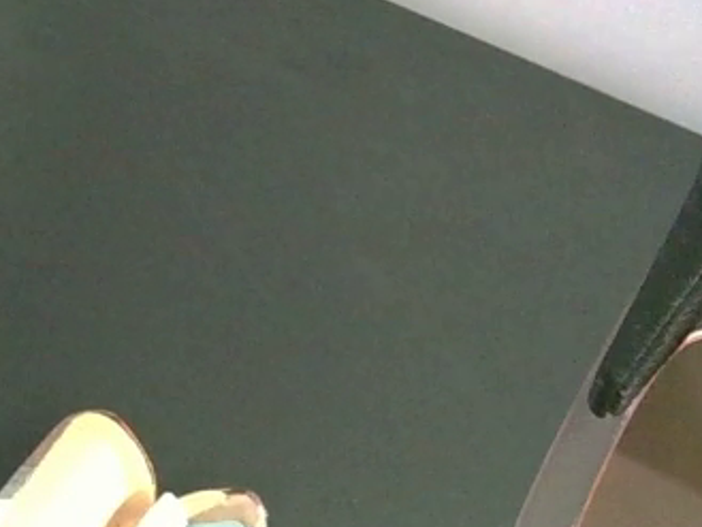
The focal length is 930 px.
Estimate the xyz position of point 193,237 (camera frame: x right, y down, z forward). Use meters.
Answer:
(-0.085, -0.014, 0.492)

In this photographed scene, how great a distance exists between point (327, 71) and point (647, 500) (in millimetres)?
498

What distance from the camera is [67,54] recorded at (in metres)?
0.567

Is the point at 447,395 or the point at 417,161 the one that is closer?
the point at 447,395

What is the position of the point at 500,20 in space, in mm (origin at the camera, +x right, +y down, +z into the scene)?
(105, -179, 719)

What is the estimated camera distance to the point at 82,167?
1.654 feet

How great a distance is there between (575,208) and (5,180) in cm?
33.4

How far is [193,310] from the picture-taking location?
1.507ft

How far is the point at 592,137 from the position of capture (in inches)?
25.27

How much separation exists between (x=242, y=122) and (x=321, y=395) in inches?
7.75

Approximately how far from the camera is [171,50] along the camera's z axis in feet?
1.954

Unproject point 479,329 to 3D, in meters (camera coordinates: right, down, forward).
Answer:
(0.063, 0.034, 0.502)

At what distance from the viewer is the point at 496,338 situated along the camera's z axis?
50.2cm

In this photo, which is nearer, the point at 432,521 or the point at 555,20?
the point at 432,521

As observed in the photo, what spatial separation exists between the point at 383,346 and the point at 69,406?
0.525 feet

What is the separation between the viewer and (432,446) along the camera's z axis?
1.456 ft

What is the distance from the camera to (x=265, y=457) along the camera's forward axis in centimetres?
41.5

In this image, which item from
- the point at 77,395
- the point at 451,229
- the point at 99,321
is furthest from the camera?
the point at 451,229

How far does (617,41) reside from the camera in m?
0.694

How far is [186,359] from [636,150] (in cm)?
35.0

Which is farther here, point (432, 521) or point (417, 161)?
point (417, 161)

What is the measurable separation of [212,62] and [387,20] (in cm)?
14.5

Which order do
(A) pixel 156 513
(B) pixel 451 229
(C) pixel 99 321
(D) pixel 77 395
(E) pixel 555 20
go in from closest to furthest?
(A) pixel 156 513 < (D) pixel 77 395 < (C) pixel 99 321 < (B) pixel 451 229 < (E) pixel 555 20
